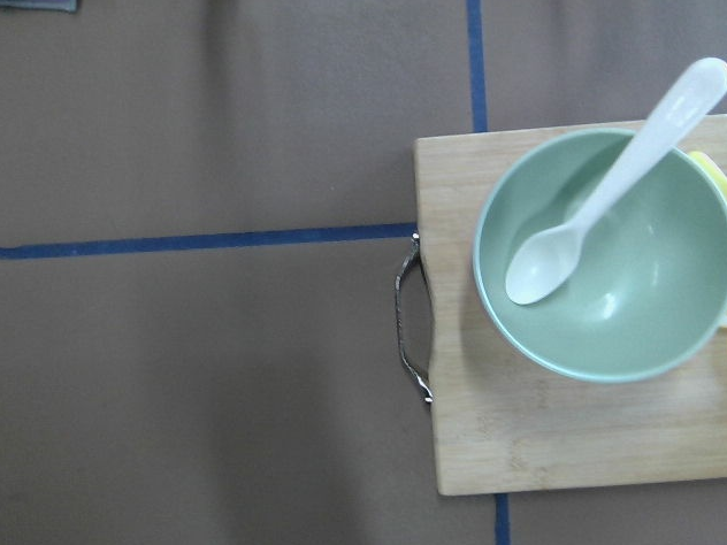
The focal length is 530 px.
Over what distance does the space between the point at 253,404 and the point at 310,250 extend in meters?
0.11

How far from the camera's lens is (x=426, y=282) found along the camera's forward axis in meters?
0.37

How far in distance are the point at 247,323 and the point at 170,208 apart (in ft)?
0.32

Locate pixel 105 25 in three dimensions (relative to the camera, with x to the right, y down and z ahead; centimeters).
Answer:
(-18.6, -17.7, 38.2)

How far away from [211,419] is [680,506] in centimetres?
32.3

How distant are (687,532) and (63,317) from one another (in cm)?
45.1

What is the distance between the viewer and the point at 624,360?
0.937 ft

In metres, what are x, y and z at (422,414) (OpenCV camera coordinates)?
(0.041, 0.097, 0.365)

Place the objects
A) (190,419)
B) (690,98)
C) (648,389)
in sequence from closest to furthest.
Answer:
(690,98) < (648,389) < (190,419)

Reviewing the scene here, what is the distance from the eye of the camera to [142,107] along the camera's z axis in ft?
1.24

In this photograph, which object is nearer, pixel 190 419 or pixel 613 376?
pixel 613 376

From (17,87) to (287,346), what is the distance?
26.9 centimetres

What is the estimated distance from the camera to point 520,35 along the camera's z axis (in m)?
0.37

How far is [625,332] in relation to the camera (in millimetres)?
305

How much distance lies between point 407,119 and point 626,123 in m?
0.15

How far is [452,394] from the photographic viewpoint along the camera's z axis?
350 millimetres

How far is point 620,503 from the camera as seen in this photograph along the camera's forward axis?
0.35 metres

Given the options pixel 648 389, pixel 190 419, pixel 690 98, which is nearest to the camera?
pixel 690 98

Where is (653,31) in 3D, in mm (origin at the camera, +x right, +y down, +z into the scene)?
(204, -169, 370)

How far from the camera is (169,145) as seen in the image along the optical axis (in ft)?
1.24

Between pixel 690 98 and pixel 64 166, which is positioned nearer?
pixel 690 98

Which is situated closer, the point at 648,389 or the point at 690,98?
the point at 690,98

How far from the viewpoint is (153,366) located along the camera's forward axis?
0.37 metres
